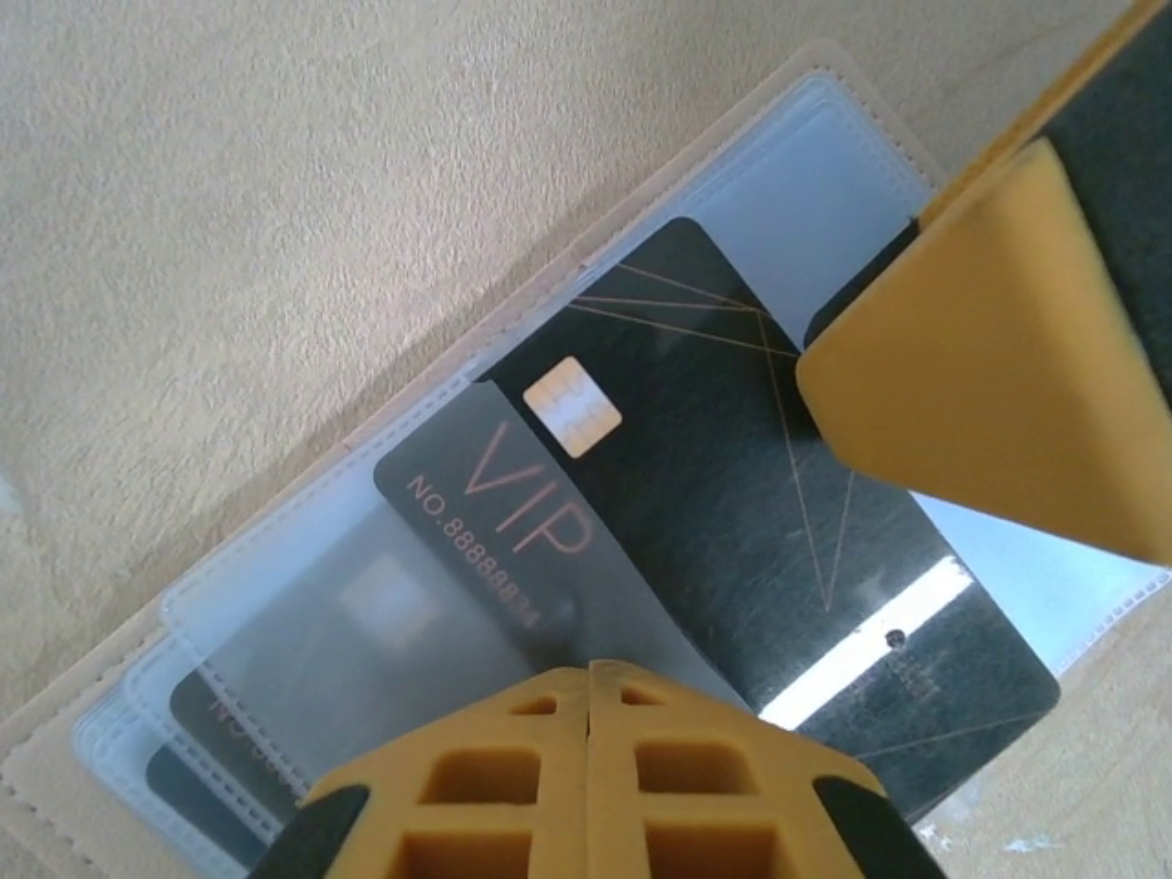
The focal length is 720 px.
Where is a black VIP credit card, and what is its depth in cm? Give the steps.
Pixel: (803, 572)
Edge pixels: (526, 341), (913, 814)
Apparent span = sqrt((913 - 526)^2 + (814 - 341)^2) = 611 px
Physical span ≈ 8.5 cm
Distance from the camera = focal length * physical span / apparent span = 720 * 8.5 / 611 = 10.0 cm
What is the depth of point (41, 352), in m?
0.095
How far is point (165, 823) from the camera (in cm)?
9.3
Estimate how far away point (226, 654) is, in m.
0.094
